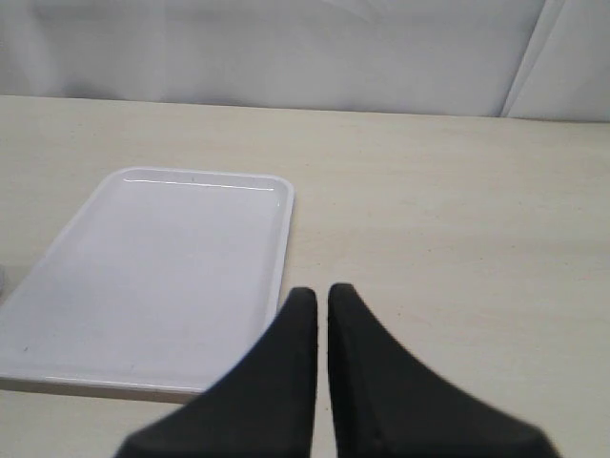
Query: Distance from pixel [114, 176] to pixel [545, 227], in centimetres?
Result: About 46.8 cm apart.
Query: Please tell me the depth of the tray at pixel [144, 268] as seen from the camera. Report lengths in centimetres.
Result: Roughly 41.7 cm from the viewpoint.
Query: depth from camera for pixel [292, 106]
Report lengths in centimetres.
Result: Estimated at 71.4 cm.
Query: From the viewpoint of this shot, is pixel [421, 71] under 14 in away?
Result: No.
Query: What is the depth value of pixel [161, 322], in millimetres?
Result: Approximately 369 mm.
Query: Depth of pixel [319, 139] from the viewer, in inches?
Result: Somewhere near 25.1 in.
